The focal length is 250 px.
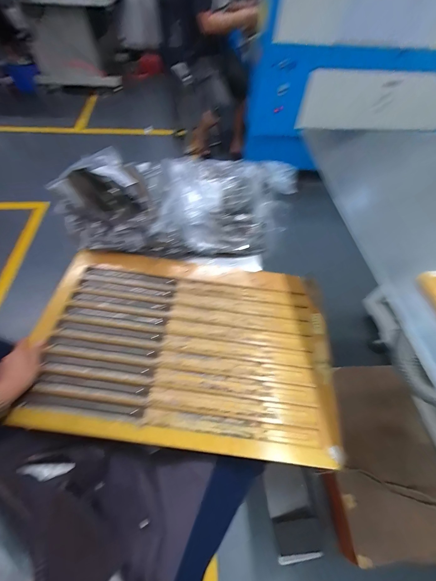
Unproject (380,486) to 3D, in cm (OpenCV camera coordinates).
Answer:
(53.8, 65.0, 82.8)

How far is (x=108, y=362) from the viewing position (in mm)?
562

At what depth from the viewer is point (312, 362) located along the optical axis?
0.574 meters

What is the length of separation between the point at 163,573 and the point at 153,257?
0.637 meters

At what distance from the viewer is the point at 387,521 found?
795 millimetres

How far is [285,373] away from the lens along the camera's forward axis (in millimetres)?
563

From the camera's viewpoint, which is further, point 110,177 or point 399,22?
point 399,22

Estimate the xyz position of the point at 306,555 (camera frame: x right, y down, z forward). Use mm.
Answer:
(284, 848, 804)

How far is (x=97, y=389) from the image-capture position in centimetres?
53.1

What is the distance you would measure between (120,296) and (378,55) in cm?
196.5

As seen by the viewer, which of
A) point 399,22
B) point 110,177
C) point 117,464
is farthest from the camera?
point 399,22

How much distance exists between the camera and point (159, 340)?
589 mm

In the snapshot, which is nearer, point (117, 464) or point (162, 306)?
point (117, 464)

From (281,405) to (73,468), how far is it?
388mm

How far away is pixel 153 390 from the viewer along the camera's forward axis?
1.736 ft

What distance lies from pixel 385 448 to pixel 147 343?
3.122 ft

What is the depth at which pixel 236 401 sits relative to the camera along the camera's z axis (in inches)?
20.77

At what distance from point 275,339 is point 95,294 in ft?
1.558

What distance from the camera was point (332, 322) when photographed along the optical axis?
1.362 m

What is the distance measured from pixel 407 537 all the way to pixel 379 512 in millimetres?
86

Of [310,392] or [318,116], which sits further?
[318,116]

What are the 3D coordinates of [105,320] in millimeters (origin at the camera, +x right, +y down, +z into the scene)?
(-277, 74, 615)

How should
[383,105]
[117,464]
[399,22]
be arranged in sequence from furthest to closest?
[383,105] → [399,22] → [117,464]
